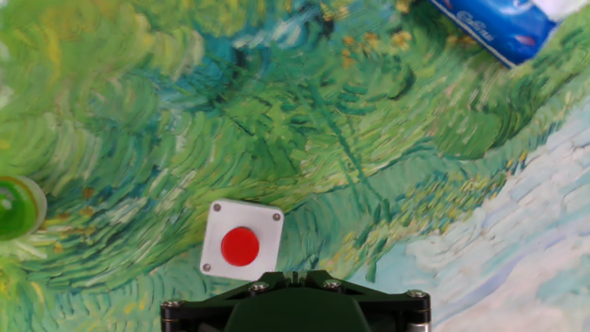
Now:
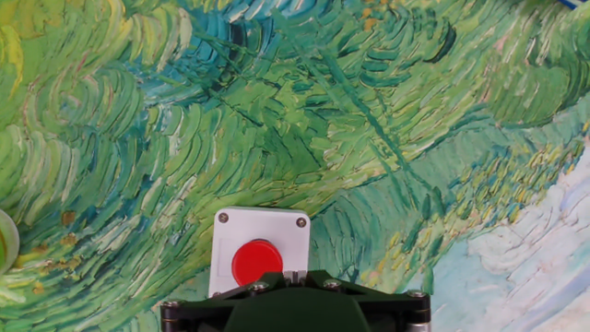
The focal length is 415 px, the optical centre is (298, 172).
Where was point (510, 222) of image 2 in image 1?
[441, 233]
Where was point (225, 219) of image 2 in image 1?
[218, 209]
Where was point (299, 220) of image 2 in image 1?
[275, 215]
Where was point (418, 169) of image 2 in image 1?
[374, 183]
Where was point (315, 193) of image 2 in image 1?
[291, 194]
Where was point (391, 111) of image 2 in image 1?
[358, 134]
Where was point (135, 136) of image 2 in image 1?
[150, 133]
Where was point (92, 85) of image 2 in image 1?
[117, 86]
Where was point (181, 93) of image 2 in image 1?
[190, 102]
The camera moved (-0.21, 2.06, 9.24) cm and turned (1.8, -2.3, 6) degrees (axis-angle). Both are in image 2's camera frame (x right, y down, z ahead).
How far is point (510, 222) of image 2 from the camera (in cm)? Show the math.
Match in image 1: (441, 233)
Lens distortion: small
With the camera's turn undone = (441, 233) rotated by (-1.8, 2.3, -6) degrees = (467, 231)
Disparity in x = 467 - 510 = -43 px
Pixels from centre = 467 - 298 = 169 px
Depth = (focal length * move right - pixels from centre * move ahead) / disparity = (415 * (-0.21) - 169 * 9.24) / (-43) = (-87.15 - 1561.56) / (-43) = -1648.71 / (-43) = 38.3 cm
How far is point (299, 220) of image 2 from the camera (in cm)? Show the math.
Match in image 1: (275, 215)
Lens distortion: small
With the camera's turn undone = (275, 215) rotated by (-1.8, 2.3, -6) degrees = (297, 229)
Disparity in y = 229 - 220 = 9 px, too small to triangulate
Depth by eye ~ 31.2 cm
